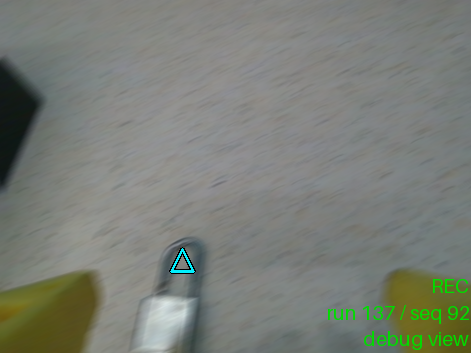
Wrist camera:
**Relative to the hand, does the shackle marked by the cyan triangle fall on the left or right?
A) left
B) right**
A

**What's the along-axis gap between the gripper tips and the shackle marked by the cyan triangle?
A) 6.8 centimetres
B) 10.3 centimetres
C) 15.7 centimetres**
A

